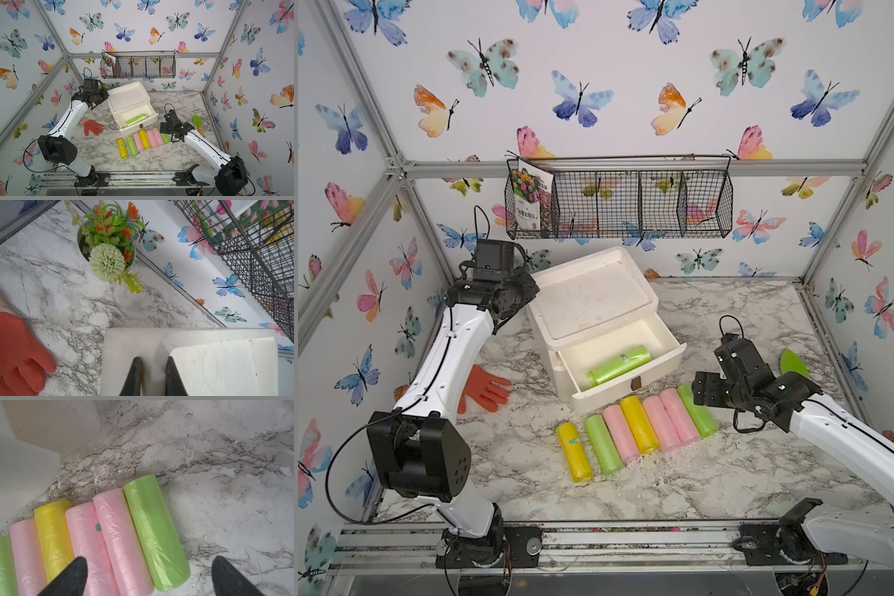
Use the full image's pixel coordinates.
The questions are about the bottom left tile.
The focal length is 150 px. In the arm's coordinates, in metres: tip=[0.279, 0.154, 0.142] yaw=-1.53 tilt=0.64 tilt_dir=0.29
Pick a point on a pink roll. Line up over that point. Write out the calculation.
Pink roll: at (121, 544)
Where the gripper would land: (159, 536)
Offset right in the picture ≈ -0.047 m
Offset up in the picture ≈ -0.010 m
Picture right, in the arm's axes = (cos(yaw), sin(yaw)) = (cos(-1.53), sin(-1.53)) = (0.041, -0.999)
Picture up, in the arm's axes = (-sin(yaw), cos(yaw)) = (0.999, 0.041)
Move = offset right × picture right + offset up × picture up = -0.047 × (0.041, -0.999) + (-0.010) × (0.999, 0.041) = (-0.012, 0.047) m
New position = tip + move = (0.279, 0.154) + (-0.012, 0.047) = (0.267, 0.201) m
Distance to move = √((-0.012)² + 0.047²) = 0.049 m
Lined up to begin with (within 0.02 m)? 0.049 ≥ 0.02, so no
